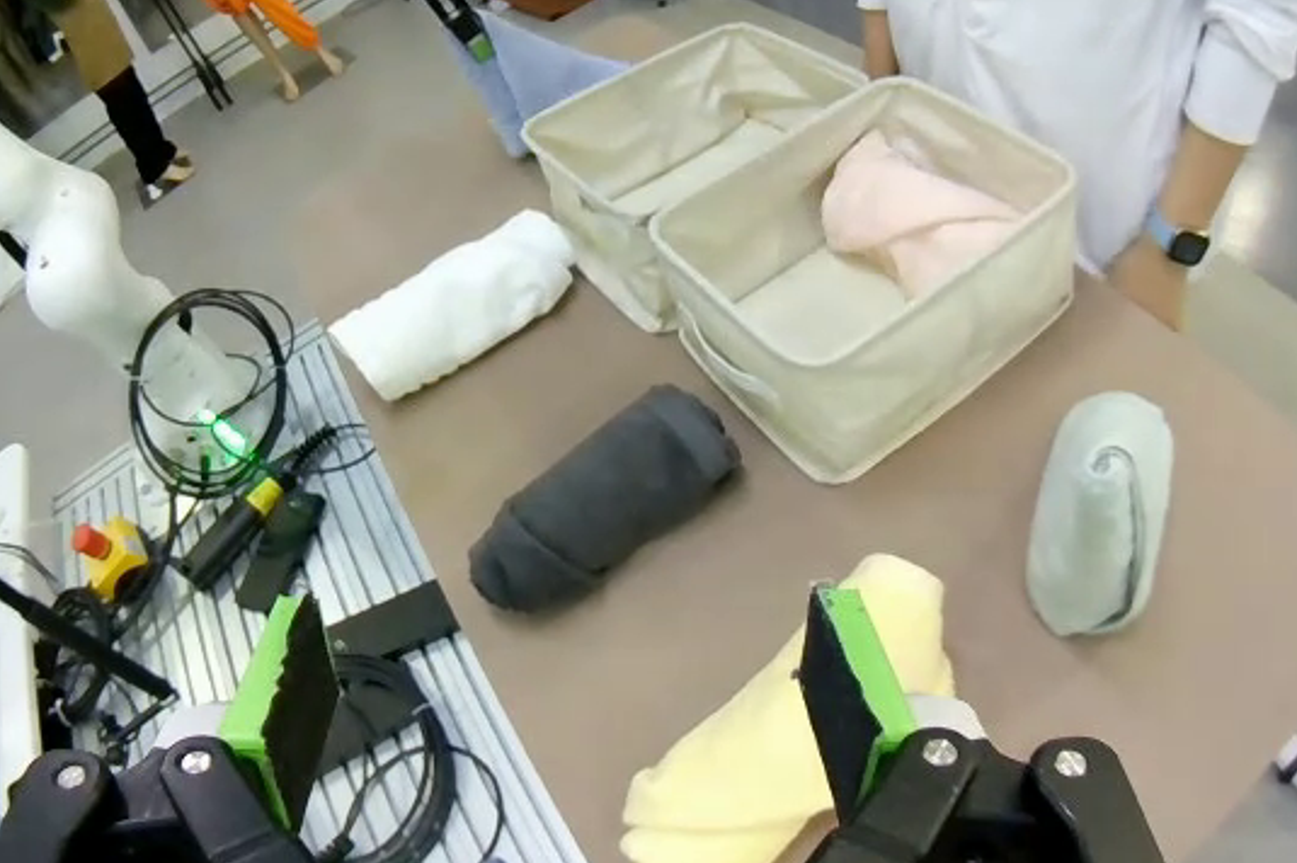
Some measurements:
Question: How wide does the dark grey towel at [648, 471] measure?
[A] 0.083 meters
[B] 0.051 meters
Answer: A

Question: What's the end-to-end length of the dark grey towel at [648, 471]?
[A] 0.211 meters
[B] 0.305 meters
[C] 0.146 meters
Answer: A

Question: Camera-to-dark grey towel at [648, 471] range?
[A] 0.618 meters
[B] 1.097 meters
Answer: A

